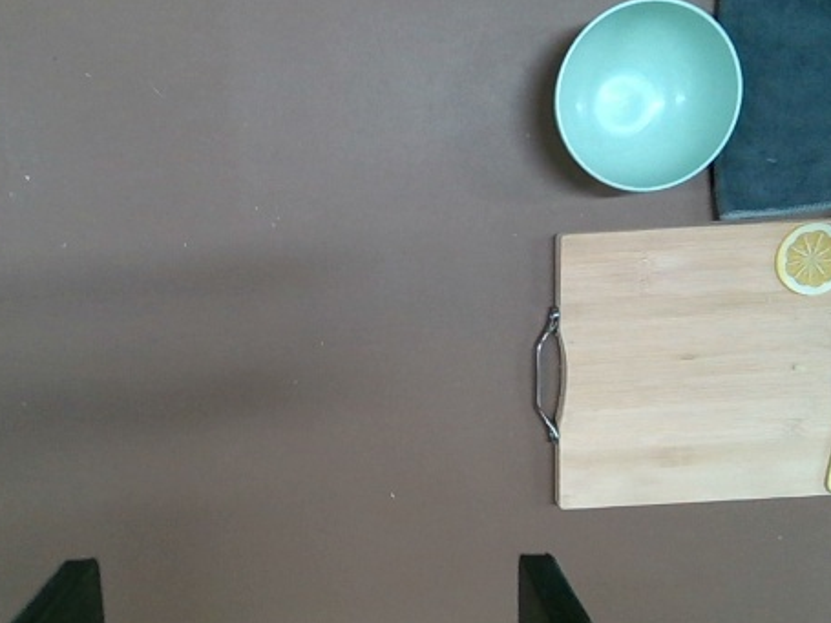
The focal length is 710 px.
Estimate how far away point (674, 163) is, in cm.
52.3
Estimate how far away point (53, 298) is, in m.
0.576
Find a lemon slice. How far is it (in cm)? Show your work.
Position in the image: (813, 260)
Edges: (813, 223), (813, 295)
Size in the image = 295 - 223 = 72 px
Actual size ≈ 5.7 cm
Depth = focal length · actual size / size in the image = 710 · 5.7 / 72 = 56.2 cm
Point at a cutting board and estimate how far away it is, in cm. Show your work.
Position in the image: (704, 388)
Edges: (741, 224), (752, 498)
Size in the image = √((752 - 741)² + (498 - 224)²) = 274 px
Actual size ≈ 23.5 cm
Depth = focal length · actual size / size in the image = 710 · 23.5 / 274 = 60.9 cm
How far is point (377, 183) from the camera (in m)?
0.558
